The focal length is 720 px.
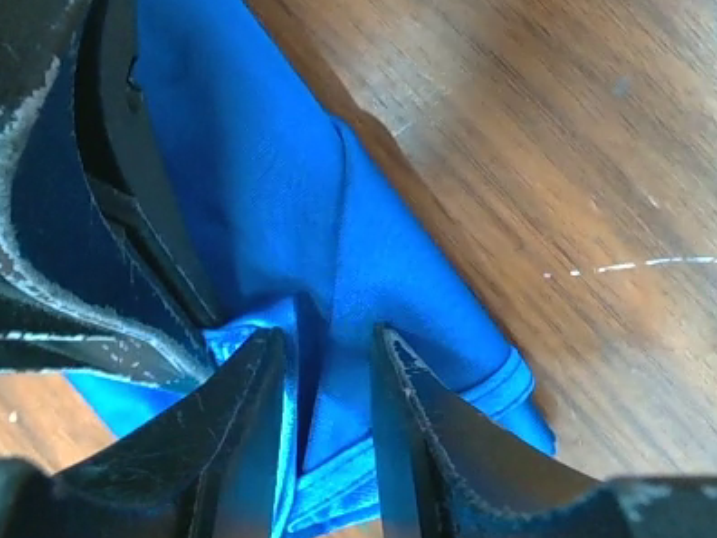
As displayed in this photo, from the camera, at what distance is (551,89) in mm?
132

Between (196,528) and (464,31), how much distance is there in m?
0.10

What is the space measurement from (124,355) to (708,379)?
0.12 metres

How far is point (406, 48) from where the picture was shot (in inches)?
5.40

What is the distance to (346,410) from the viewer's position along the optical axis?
0.16 meters

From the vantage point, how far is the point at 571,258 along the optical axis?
143 mm

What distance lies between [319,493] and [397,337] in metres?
0.05

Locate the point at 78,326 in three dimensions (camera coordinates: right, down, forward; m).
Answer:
(-0.052, 0.011, 0.130)

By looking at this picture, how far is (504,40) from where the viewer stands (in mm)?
131

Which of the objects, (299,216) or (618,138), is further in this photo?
(299,216)

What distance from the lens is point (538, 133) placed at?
13.5 cm

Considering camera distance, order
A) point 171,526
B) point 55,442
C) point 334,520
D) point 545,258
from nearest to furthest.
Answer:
point 171,526
point 545,258
point 334,520
point 55,442

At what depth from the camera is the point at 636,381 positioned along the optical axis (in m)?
0.15

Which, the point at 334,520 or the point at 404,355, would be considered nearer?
the point at 404,355

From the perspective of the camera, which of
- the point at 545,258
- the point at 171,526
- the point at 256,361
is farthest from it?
the point at 545,258

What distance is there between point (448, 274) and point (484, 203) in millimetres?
17

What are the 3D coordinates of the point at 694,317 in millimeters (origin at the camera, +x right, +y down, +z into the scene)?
(64, 9, 139)

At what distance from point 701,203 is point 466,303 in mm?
48

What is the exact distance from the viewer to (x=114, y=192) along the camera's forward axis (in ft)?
0.36

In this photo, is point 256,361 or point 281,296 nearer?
point 256,361

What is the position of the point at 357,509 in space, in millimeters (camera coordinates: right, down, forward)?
(0, 57, 169)

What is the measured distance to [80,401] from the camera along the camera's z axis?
208mm

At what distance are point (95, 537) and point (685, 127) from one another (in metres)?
0.12
